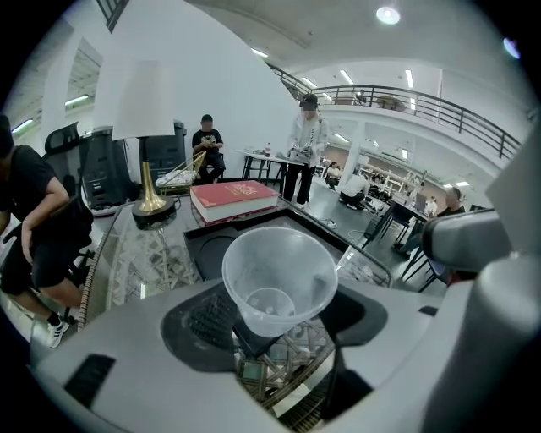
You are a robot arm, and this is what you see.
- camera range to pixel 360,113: 8.7 feet
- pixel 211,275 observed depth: 0.6 feet
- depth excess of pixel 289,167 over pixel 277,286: 5.8 feet
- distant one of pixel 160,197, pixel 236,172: pixel 236,172
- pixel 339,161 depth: 13.2 feet
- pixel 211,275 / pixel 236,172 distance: 9.0 feet
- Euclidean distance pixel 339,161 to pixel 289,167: 10.7 feet
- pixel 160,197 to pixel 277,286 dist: 1.4 feet
